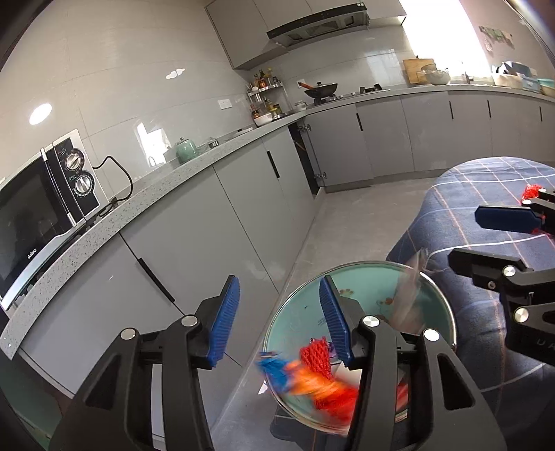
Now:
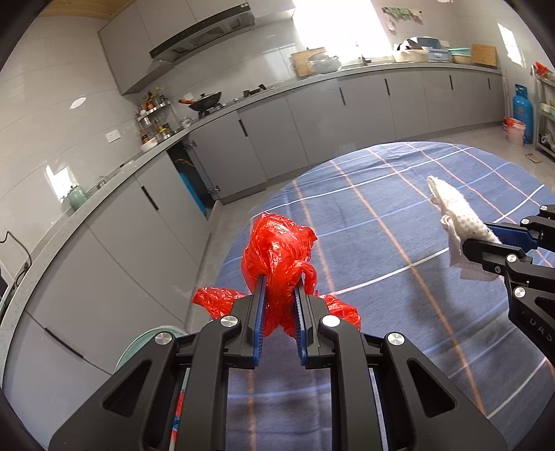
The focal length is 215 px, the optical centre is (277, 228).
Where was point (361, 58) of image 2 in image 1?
[464, 75]
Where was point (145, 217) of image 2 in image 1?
[267, 181]
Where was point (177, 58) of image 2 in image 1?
[292, 44]
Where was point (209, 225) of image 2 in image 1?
[314, 208]
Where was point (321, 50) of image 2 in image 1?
[430, 61]
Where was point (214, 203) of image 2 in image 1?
[319, 189]
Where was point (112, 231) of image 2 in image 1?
[237, 183]
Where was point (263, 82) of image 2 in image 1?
[378, 82]
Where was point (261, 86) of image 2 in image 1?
[376, 85]
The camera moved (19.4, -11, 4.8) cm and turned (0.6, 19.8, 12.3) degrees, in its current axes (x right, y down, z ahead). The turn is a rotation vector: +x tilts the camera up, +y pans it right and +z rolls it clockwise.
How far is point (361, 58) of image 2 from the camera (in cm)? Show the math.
In image 1: (464, 75)
Lens distortion: too large to triangulate
Depth ≈ 154.3 cm
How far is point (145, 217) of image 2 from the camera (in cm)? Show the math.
In image 1: (267, 181)
Lens distortion: too large to triangulate
Depth ≈ 86.5 cm
